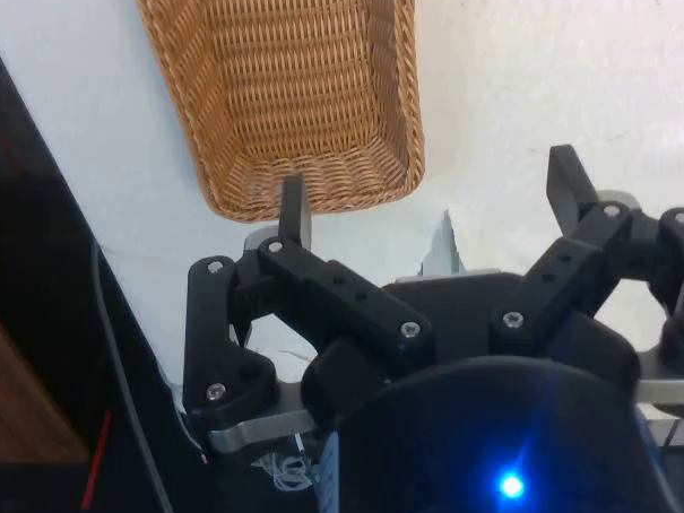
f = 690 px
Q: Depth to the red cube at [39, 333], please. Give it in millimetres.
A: Not in view
